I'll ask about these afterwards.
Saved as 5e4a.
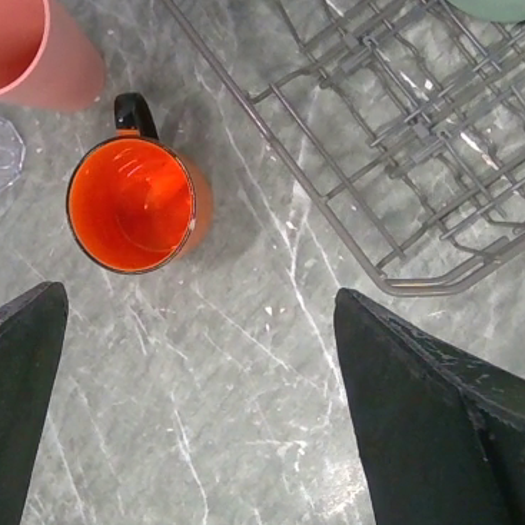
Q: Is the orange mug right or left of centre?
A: left
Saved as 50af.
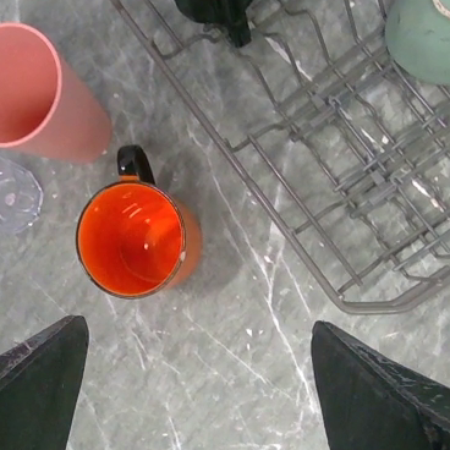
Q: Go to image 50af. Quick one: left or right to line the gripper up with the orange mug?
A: left
